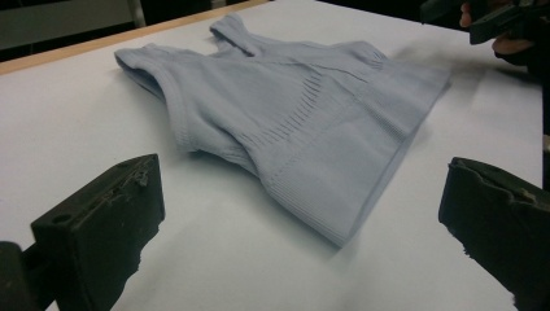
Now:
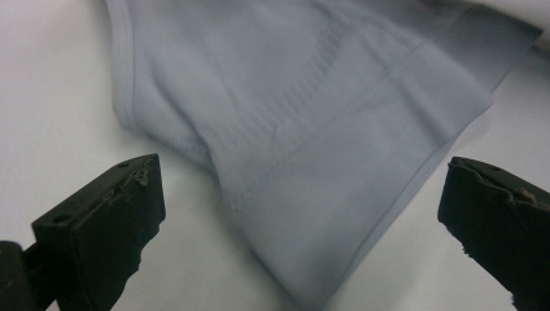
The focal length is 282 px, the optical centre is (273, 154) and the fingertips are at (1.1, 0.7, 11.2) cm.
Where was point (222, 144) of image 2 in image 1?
[255, 144]
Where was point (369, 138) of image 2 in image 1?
[351, 140]
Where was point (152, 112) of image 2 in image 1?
[202, 132]
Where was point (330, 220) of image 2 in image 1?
[338, 189]
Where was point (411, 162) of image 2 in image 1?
[385, 154]
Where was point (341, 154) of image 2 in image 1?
[335, 150]
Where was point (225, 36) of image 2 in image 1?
[240, 87]
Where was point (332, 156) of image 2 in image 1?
[329, 151]
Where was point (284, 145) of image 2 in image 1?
[297, 144]
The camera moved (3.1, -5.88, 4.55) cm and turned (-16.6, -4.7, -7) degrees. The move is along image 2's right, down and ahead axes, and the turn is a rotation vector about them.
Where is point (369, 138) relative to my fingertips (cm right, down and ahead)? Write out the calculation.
Match in image 1: (351, 140)
Lens distortion: small
Without the rotation = (351, 140) rotated by (16.6, 4.7, 7) degrees = (388, 65)
Shift in y = 65 − 138 = -73 px
Pixels from centre = 65 − 154 = -89 px
Depth = (focal length × move down − pixels from centre × move ahead) / shift = (282 × (-5.88) − (-89) × 4.55) / (-73) = (-1658.16 − (-404.95)) / (-73) = -1253.21 / (-73) = 17.2 cm
Right of the camera = (x − centre x) × depth / focal length = (369 − 273) × 17.2 / 282 = 5.9 cm
Down from the camera = (y − centre y) × depth / focal length = (138 − 154) × 17.2 / 282 = -1.0 cm
Offset = (right, down, depth) − fingertips = (5.9, -1.0, 17.2) − (1.1, 0.7, 11.2) = (4.8, -1.7, 6.0) cm
Would the fingertips close on that exact spot? no
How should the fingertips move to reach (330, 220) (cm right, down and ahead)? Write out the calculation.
Match in image 1: (338, 189)
Lens distortion: small
Without the rotation = (338, 189) rotated by (16.6, 4.7, 7) degrees = (363, 116)
Shift in y = 116 − 220 = -104 px
Pixels from centre = 116 − 154 = -38 px
Depth = (focal length × move down − pixels from centre × move ahead) / shift = (282 × (-5.88) − (-38) × 4.55) / (-104) = (-1658.16 − (-172.9)) / (-104) = -1485.26 / (-104) = 14.3 cm
Right of the camera = (x − centre x) × depth / focal length = (330 − 273) × 14.3 / 282 = 2.9 cm
Down from the camera = (y − centre y) × depth / focal length = (220 − 154) × 14.3 / 282 = 3.3 cm
Offset = (right, down, depth) − fingertips = (2.9, 3.3, 14.3) − (1.1, 0.7, 11.2) = (1.8, 2.6, 3.1) cm
Would the fingertips close on that exact spot? no
